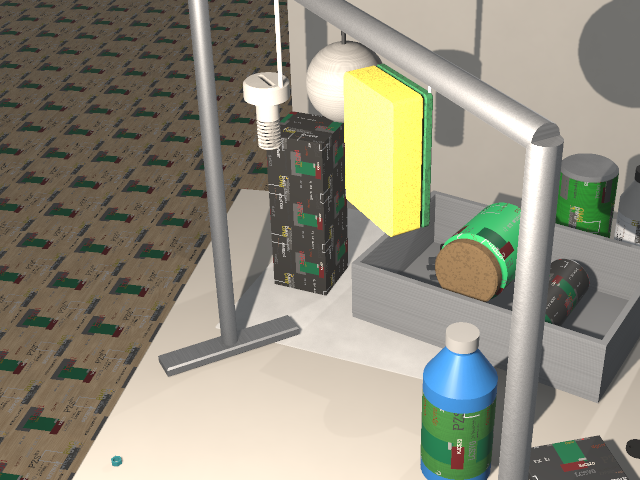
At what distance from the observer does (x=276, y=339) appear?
116.5cm

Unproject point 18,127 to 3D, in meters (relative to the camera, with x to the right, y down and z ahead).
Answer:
(-1.132, -0.422, 3.837)

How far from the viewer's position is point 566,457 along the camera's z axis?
960 millimetres

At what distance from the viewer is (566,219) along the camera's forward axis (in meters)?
1.296

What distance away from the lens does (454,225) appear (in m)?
1.307

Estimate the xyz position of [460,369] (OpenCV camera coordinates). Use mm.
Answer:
(125, 115, 907)

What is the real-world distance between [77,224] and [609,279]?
228.0 cm

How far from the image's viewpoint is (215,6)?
16.280 ft

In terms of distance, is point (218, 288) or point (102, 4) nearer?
point (218, 288)

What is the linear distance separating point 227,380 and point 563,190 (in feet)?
1.609

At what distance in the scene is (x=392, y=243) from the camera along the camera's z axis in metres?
1.231

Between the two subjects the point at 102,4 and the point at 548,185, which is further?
the point at 102,4

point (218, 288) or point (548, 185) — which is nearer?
point (548, 185)

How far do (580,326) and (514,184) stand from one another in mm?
645

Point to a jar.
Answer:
(481, 254)

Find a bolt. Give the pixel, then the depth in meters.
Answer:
[267,105], 0.821 meters

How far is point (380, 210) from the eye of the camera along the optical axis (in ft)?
2.122

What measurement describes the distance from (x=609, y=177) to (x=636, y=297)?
21.6cm

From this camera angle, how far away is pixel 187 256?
3.029 m
